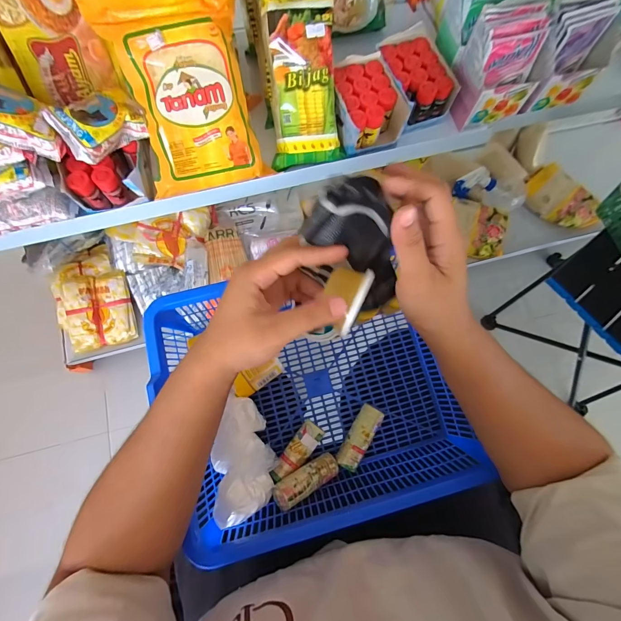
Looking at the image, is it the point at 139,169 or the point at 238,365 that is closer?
the point at 238,365

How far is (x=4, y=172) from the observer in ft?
1.15

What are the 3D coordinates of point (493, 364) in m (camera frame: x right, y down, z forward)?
(0.154, 0.046, 0.280)

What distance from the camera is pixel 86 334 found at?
75.8 centimetres

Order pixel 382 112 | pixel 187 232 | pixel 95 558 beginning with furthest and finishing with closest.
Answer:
1. pixel 187 232
2. pixel 382 112
3. pixel 95 558

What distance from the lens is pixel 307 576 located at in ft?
0.93

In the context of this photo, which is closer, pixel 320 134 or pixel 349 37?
pixel 320 134

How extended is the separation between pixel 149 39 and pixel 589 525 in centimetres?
54.6

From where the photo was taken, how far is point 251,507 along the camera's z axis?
13.25 inches

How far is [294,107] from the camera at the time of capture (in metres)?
0.40

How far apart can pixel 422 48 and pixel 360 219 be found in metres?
0.37

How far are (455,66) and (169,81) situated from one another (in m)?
0.38

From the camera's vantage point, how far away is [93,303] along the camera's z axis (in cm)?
76.3

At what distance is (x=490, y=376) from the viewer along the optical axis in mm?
280

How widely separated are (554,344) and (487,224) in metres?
0.35

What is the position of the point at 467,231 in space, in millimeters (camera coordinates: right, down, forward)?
(416, -208, 878)

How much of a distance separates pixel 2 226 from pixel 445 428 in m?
0.58

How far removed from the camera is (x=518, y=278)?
3.449 ft

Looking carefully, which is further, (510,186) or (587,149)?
(587,149)

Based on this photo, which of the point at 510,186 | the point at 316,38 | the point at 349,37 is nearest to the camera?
the point at 316,38

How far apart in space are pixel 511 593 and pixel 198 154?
483 millimetres

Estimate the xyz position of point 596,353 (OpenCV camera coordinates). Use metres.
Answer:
(0.602, 0.091, 0.700)

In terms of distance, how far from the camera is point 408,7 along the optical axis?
22.60 inches
